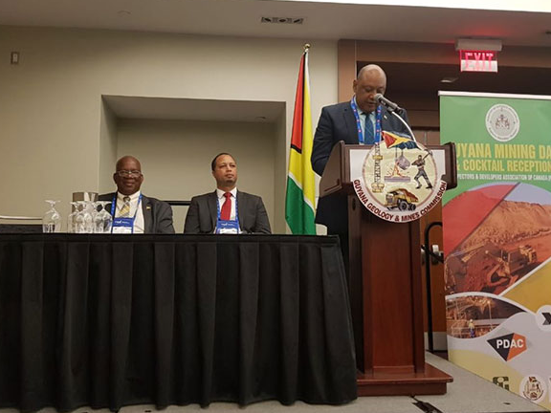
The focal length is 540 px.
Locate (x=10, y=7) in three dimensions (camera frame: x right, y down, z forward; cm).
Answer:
(-180, -135, 362)

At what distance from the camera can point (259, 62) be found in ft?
13.8

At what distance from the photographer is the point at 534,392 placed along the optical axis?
2.84m

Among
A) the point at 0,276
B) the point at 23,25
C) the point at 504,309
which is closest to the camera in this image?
the point at 0,276

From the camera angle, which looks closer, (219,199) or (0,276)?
(0,276)

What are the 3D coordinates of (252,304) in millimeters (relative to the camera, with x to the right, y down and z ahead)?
(-76, 315, 1735)

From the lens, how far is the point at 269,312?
1.77 metres

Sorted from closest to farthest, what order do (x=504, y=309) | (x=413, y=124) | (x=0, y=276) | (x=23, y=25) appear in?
(x=0, y=276) < (x=504, y=309) < (x=23, y=25) < (x=413, y=124)

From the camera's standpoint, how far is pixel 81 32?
4034mm

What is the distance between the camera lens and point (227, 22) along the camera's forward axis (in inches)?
154

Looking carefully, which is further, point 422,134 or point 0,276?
point 422,134

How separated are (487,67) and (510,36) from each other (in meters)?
0.29

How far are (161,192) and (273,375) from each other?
3238 millimetres

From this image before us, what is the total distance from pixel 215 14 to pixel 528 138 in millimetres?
2194

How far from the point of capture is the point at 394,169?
184 centimetres

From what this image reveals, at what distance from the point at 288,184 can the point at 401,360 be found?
2.19m

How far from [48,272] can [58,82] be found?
8.96ft

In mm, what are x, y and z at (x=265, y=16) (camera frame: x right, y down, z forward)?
(-71, -1342, 3805)

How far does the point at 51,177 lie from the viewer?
3.96m

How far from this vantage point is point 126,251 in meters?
1.70

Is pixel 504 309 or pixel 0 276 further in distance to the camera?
pixel 504 309

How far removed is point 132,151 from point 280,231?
4.90ft

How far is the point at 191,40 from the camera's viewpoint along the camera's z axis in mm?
4145
